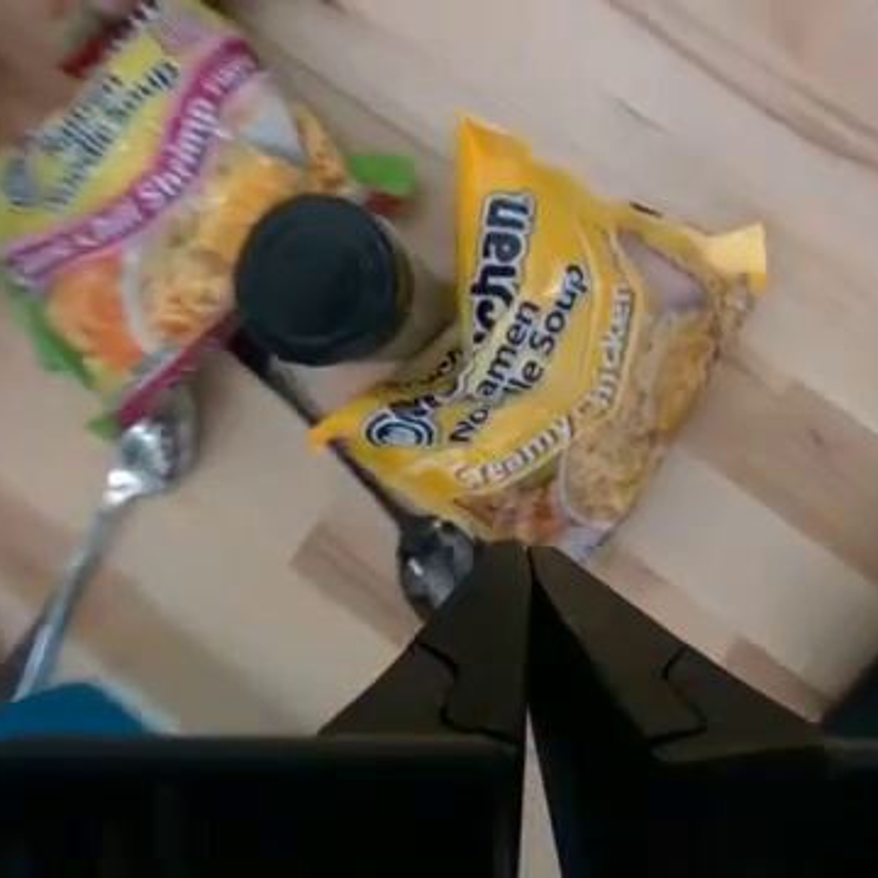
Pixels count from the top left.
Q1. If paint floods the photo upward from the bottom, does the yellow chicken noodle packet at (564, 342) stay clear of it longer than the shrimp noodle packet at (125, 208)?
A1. no

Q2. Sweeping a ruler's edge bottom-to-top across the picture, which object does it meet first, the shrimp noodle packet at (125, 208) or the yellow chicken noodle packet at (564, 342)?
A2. the yellow chicken noodle packet

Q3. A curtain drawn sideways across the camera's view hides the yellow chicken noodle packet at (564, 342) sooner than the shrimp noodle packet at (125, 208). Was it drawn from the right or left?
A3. right

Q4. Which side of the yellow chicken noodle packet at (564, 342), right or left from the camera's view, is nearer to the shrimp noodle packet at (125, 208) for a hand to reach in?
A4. left

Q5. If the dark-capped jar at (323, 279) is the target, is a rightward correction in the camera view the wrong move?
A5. yes

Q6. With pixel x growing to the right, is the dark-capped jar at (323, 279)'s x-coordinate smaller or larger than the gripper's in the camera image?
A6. smaller

